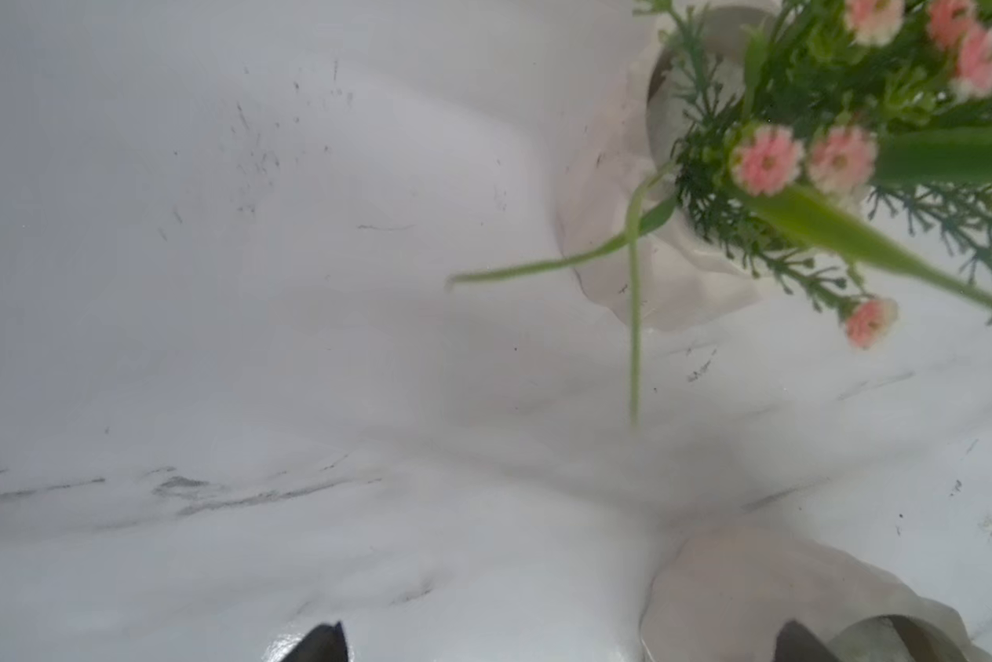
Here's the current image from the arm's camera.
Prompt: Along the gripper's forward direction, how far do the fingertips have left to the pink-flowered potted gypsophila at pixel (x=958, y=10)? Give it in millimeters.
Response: 45

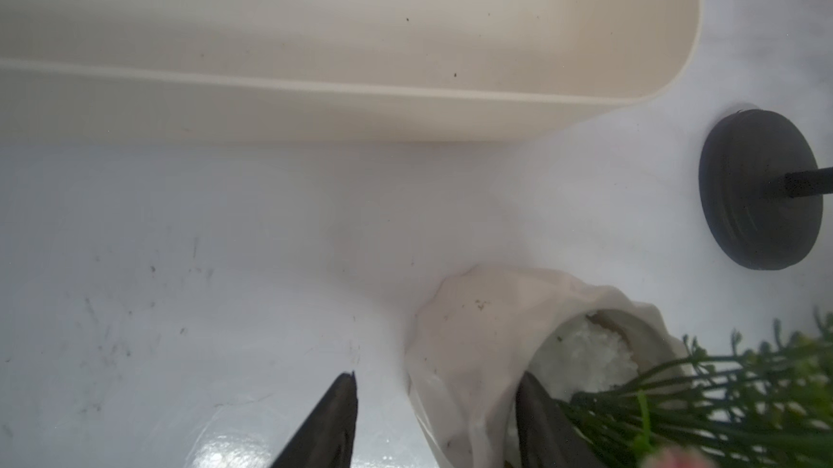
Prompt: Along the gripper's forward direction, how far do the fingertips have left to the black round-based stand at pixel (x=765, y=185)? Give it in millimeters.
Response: 146

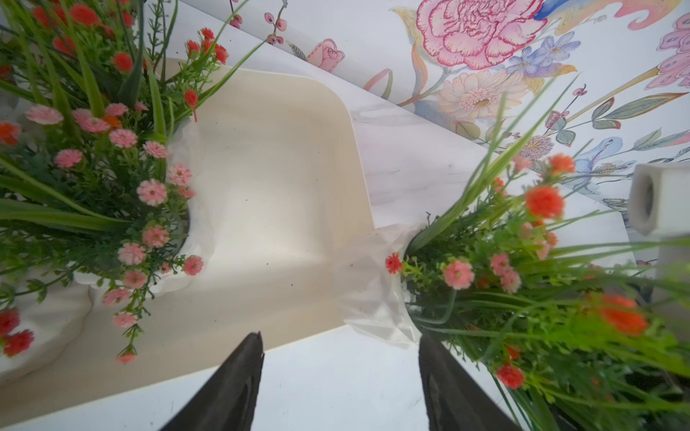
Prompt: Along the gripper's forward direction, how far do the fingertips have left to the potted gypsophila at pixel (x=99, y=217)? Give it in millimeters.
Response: 47

